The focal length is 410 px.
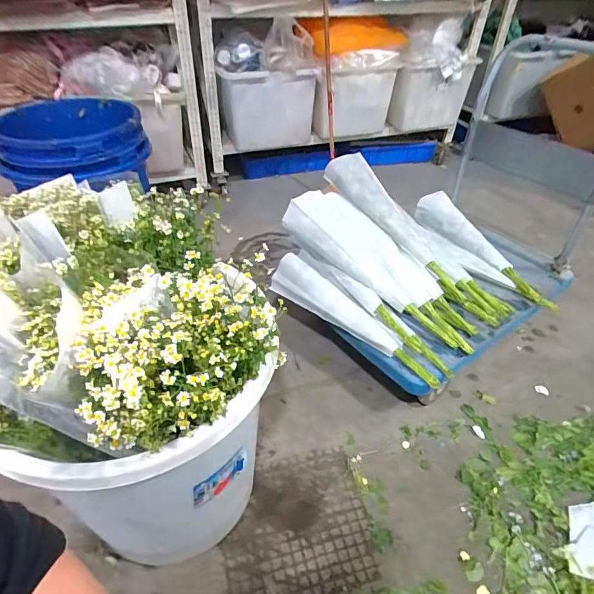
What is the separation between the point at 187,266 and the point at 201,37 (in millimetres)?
1652

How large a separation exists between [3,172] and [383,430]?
1.456m

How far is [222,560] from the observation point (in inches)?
38.40

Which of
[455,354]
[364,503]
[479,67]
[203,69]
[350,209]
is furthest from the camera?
[479,67]

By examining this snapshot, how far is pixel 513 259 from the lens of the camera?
5.299 feet

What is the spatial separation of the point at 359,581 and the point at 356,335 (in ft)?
2.018

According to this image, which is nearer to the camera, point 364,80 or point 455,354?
point 455,354

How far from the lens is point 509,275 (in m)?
1.474

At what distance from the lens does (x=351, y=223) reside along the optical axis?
1435mm

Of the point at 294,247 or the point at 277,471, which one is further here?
the point at 294,247

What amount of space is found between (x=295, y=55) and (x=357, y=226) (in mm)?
1019

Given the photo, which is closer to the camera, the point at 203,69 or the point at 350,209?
the point at 350,209

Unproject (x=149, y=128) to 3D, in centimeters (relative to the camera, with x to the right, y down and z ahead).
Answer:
(-72.6, -83.1, 203.9)

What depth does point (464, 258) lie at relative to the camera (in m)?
1.534

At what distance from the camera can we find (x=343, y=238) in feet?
4.731

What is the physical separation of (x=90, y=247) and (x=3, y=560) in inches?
21.25

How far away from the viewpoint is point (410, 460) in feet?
3.908

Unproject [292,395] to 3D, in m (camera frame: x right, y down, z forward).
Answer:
(-0.014, 0.323, 1.349)

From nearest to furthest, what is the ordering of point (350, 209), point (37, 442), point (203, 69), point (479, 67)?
1. point (37, 442)
2. point (350, 209)
3. point (203, 69)
4. point (479, 67)

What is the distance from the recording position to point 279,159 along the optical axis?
252.0 cm

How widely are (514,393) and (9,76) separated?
222.8 centimetres

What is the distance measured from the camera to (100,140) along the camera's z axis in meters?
1.345

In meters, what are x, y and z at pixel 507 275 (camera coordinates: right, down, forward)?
(0.753, -0.077, 1.474)
